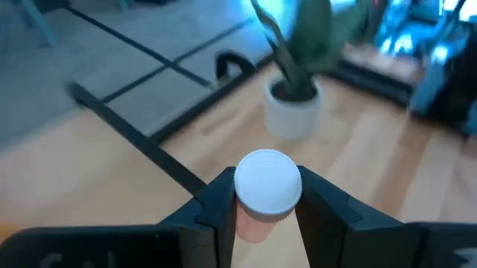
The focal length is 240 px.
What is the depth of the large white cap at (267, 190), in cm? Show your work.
True span ≈ 2.7 cm
Edges: (267, 150), (267, 220)
Span in pixels = 220 − 150 = 70 px
Distance from the camera = focal length × true span / span in pixels = 240 × 2.7 / 70 = 9.3 cm
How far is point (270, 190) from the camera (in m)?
0.087
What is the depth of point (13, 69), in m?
2.027
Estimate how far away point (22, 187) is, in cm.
36.7
